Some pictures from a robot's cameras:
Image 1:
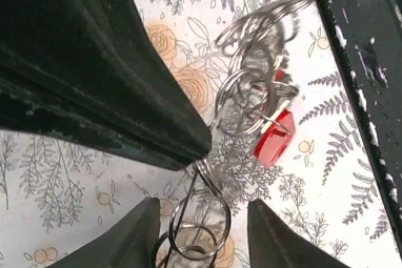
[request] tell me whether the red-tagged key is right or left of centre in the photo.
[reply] right
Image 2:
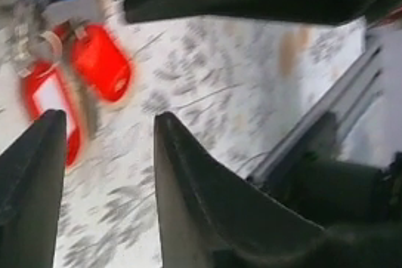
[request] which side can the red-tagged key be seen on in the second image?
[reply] left
